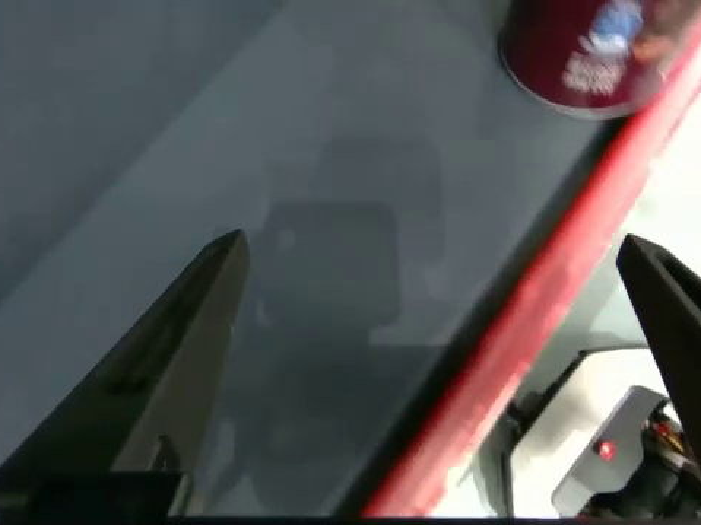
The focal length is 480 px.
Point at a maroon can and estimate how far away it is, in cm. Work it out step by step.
Pixel: (587, 50)
Edges: (503, 59), (673, 59)
Span in pixels = 673 − 503 = 170 px
Physical span ≈ 6.0 cm
Depth = focal length × physical span ÷ span in pixels = 480 × 6.0 ÷ 170 = 16.9 cm
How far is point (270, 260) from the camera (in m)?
0.174
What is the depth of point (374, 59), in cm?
19.6
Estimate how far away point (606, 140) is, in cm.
18.3
